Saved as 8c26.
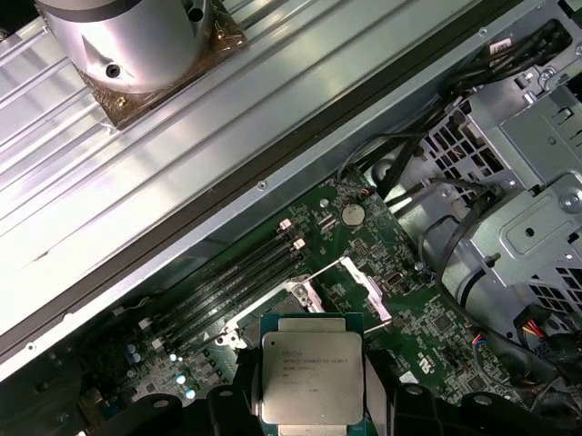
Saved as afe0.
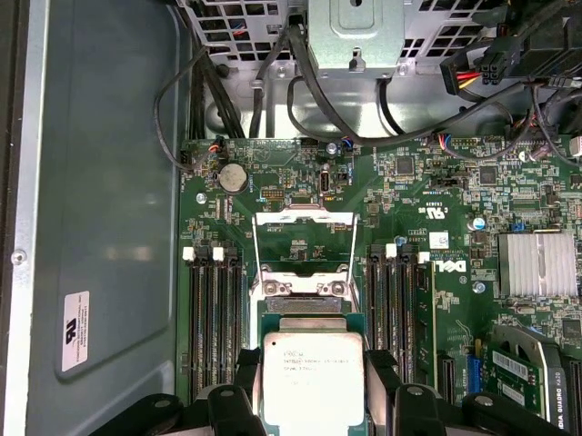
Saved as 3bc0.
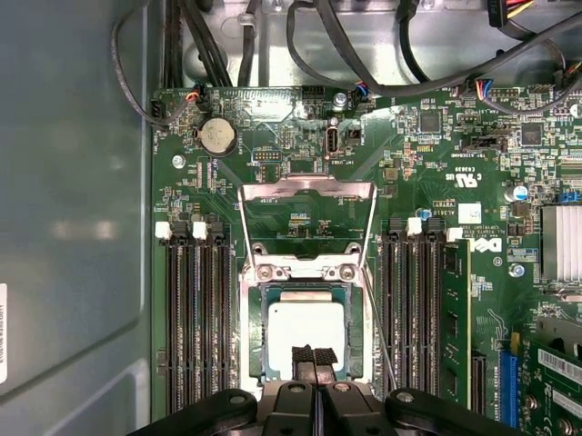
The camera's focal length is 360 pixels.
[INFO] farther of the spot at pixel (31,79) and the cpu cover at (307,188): the cpu cover at (307,188)
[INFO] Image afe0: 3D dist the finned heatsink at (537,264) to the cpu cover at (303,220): 15.8 cm
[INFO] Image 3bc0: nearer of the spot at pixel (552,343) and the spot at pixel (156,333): the spot at pixel (552,343)
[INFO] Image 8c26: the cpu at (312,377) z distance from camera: 14.6 cm
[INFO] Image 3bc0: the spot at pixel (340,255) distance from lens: 19.8 cm
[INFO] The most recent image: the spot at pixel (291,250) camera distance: 20.8 cm
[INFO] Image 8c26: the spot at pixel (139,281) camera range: 17.6 cm
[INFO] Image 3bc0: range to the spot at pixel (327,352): 15.1 cm
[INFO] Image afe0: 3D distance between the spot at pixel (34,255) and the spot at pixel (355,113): 22.9 cm
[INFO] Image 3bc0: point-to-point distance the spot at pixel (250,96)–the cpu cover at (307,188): 6.5 cm
